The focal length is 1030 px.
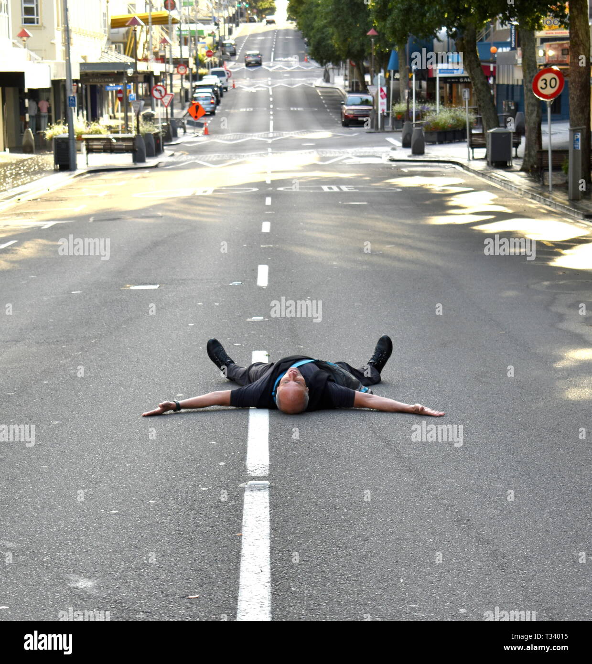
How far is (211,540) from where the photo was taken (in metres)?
5.50

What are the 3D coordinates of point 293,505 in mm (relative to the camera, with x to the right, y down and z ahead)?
(-14, 1008, 5988)

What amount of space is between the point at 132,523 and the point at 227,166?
1320 inches

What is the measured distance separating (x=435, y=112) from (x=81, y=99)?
2433cm

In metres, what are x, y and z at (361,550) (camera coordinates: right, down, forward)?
(0.34, 1.13, 5.33)

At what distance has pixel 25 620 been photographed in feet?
15.0

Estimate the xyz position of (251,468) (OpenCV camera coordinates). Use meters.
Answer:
(-0.29, 0.88, 6.66)

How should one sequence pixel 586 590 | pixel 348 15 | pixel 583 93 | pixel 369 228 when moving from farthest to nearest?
1. pixel 348 15
2. pixel 583 93
3. pixel 369 228
4. pixel 586 590

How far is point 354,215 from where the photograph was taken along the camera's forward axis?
2239 cm

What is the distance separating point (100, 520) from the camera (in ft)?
19.0

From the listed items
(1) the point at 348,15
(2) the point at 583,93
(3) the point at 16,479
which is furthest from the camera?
(1) the point at 348,15

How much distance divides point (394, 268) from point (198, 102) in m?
62.6

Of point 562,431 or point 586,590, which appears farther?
point 562,431

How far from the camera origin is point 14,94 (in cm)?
5025

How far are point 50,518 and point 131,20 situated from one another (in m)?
58.6

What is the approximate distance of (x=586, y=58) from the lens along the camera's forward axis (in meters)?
23.8

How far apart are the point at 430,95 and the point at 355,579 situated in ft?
247

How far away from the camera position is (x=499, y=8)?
26234mm

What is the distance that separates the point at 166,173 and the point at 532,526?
3230 cm

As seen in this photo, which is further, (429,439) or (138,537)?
(429,439)

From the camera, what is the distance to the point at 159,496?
20.2 feet

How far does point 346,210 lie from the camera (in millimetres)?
23516

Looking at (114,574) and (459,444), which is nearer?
(114,574)
